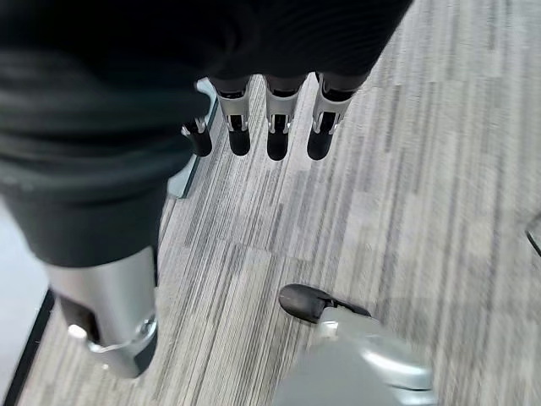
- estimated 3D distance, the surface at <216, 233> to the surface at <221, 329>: 231 mm
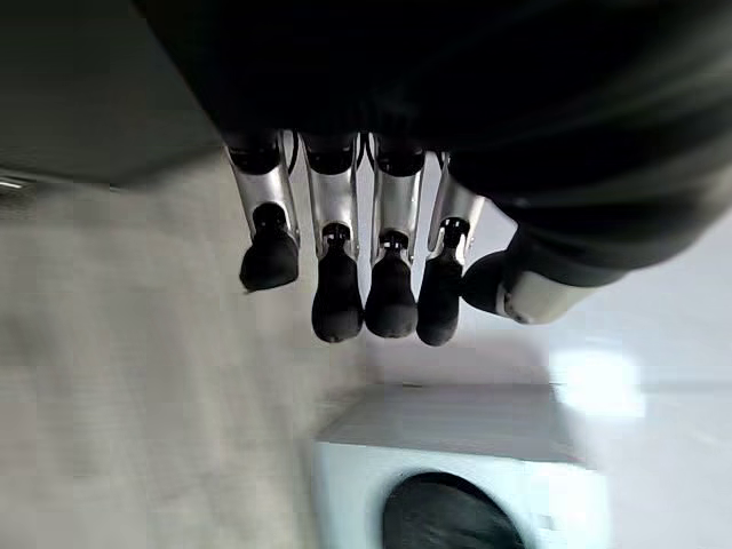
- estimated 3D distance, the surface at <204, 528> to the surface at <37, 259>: 571 mm
